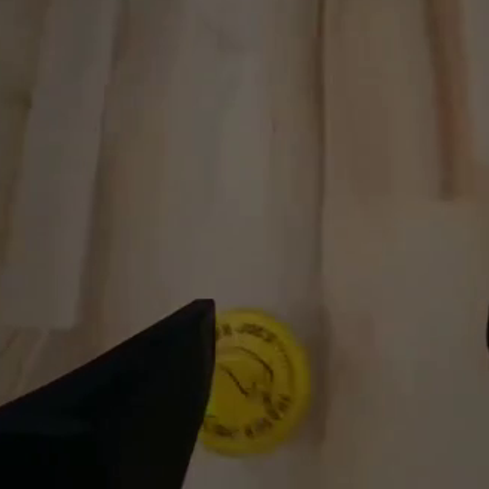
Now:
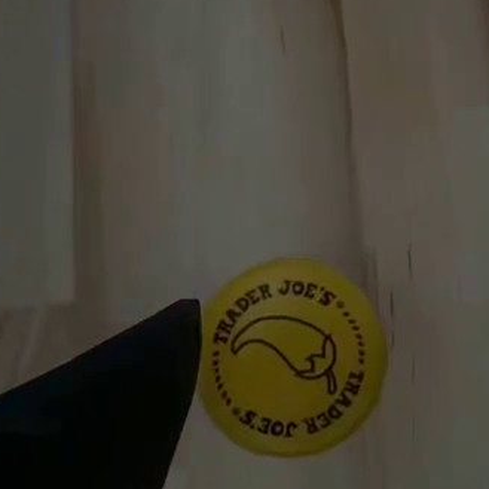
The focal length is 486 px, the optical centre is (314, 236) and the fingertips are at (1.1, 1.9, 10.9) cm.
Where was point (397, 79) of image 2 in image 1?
[364, 170]
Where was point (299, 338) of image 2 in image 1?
[247, 366]
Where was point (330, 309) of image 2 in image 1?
[272, 347]
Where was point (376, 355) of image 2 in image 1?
[304, 386]
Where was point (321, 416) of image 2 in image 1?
[257, 426]
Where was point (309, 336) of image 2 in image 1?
[254, 365]
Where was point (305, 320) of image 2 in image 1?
[253, 352]
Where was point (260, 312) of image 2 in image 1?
[222, 344]
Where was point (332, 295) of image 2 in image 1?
[274, 336]
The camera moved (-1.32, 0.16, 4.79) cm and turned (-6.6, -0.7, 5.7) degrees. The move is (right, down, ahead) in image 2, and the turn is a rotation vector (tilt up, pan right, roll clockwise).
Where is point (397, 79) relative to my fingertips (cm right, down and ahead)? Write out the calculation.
In image 1: (364, 170)
Lens distortion: small
Corrected for the turn = (364, 170) rotated by (6.6, 0.7, -5.7) degrees = (361, 107)
Parallax in x = 361 − 397 = -36 px
Pixels from centre = 361 − 314 = 47 px
Depth = (focal length × move right − pixels from centre × move ahead) ÷ parallax = (486 × (-1.32) − 47 × 4.79) ÷ (-36) = (-641.52 − 225.13) ÷ (-36) = -866.65 ÷ (-36) = 24.1 cm
Right of the camera = (x − centre x) × depth ÷ focal length = (397 − 314) × 24.1 ÷ 486 = 4.1 cm
Down from the camera = (y − centre y) × depth ÷ focal length = (79 − 236) × 24.1 ÷ 486 = -7.8 cm
Offset = (right, down, depth) − fingertips = (4.1, -7.8, 24.1) − (1.1, 1.9, 10.9) = (3.0, -9.7, 13.2) cm
If I closed now, would that point be between the fingertips? no
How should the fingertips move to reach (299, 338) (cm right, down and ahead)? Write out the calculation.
In image 1: (247, 366)
Lens distortion: small
Corrected for the turn = (247, 366) rotated by (6.6, 0.7, -5.7) degrees = (265, 313)
Parallax in x = 265 − 299 = -34 px
Pixels from centre = 265 − 314 = -49 px
Depth = (focal length × move right − pixels from centre × move ahead) ÷ parallax = (486 × (-1.32) − (-49) × 4.79) ÷ (-34) = (-641.52 − (-234.71)) ÷ (-34) = -406.81 ÷ (-34) = 12.0 cm
Right of the camera = (x − centre x) × depth ÷ focal length = (299 − 314) × 12.0 ÷ 486 = -0.4 cm
Down from the camera = (y − centre y) × depth ÷ focal length = (338 − 236) × 12.0 ÷ 486 = 2.5 cm
Offset = (right, down, depth) − fingertips = (-0.4, 2.5, 12.0) − (1.1, 1.9, 10.9) = (-1.5, 0.6, 1.1) cm
If I closed now, would that point be between the fingertips? maybe
